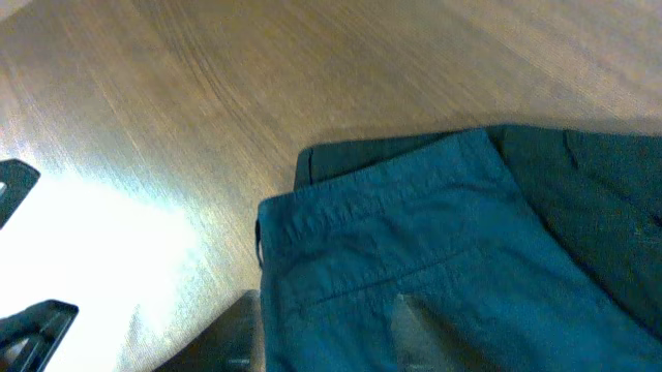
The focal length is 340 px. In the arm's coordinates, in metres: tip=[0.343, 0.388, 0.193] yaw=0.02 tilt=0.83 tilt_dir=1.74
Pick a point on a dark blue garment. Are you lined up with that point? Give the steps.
Dark blue garment: at (419, 227)
Where the gripper would land, going straight down: (362, 317)
Offset right in the picture ~ 0.046 m
Offset up in the picture ~ 0.067 m
Picture right, in the arm's axes = (cos(yaw), sin(yaw)) = (cos(0.02), sin(0.02)) = (1.000, 0.020)
Picture up, in the arm's axes = (-sin(yaw), cos(yaw)) = (-0.020, 1.000)
Move = offset right * picture right + offset up * picture up = 0.046 * (1.000, 0.020) + 0.067 * (-0.020, 1.000) = (0.045, 0.068) m
Target = tip + move = (0.343, 0.388) + (0.045, 0.068) = (0.388, 0.456) m
Length of the move = sqrt(0.045**2 + 0.068**2) = 0.082 m
Lined up (within 0.02 m)? 0.082 >= 0.02, so no
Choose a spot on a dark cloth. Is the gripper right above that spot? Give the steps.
Dark cloth: at (587, 175)
Where the gripper would land, going straight down: (362, 317)
Offset right in the picture ~ 0.183 m
Offset up in the picture ~ 0.108 m
Picture right, in the arm's axes = (cos(yaw), sin(yaw)) = (cos(0.02), sin(0.02)) = (1.000, 0.020)
Picture up, in the arm's axes = (-sin(yaw), cos(yaw)) = (-0.020, 1.000)
Move = offset right * picture right + offset up * picture up = 0.183 * (1.000, 0.020) + 0.108 * (-0.020, 1.000) = (0.181, 0.112) m
Target = tip + move = (0.343, 0.388) + (0.181, 0.112) = (0.524, 0.500) m
Length of the move = sqrt(0.181**2 + 0.112**2) = 0.213 m
Lined up (within 0.02 m)? 0.213 >= 0.02, so no
